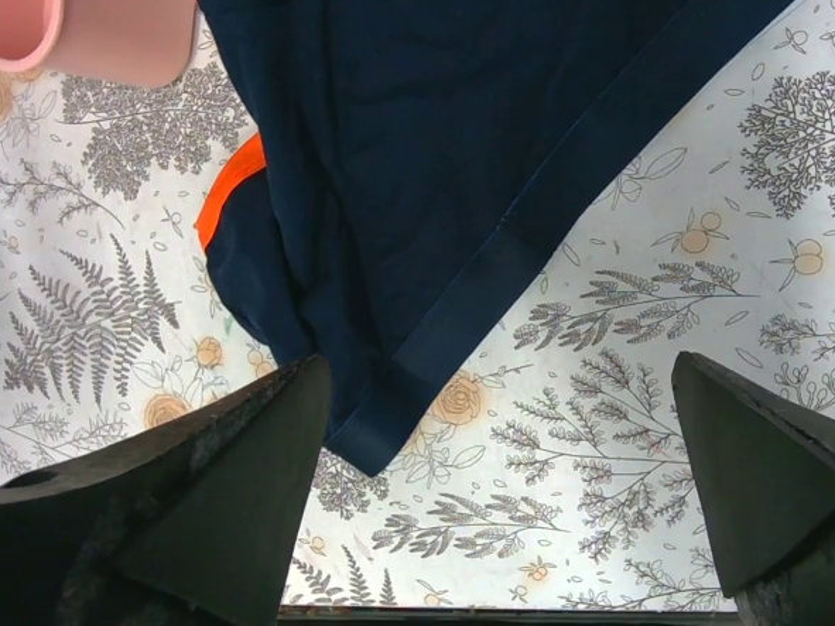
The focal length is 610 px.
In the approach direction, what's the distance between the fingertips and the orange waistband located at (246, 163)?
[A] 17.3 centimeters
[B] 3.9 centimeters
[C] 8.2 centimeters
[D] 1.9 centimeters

A

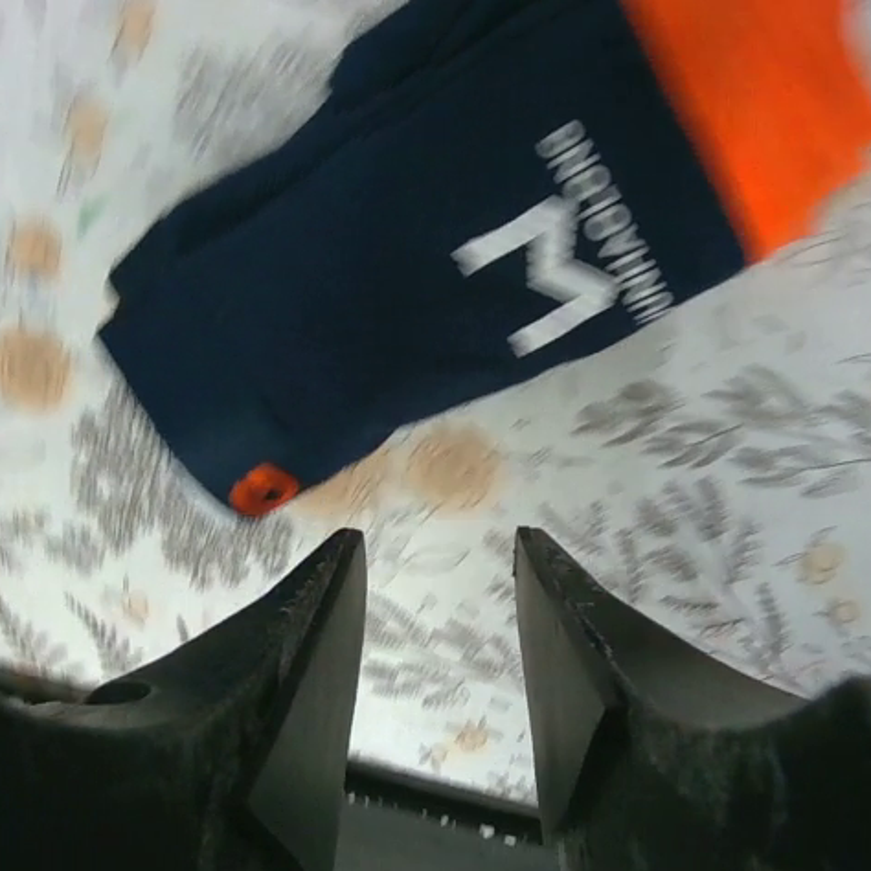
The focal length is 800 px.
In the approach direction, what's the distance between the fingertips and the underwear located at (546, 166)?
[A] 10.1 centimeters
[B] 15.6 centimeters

A

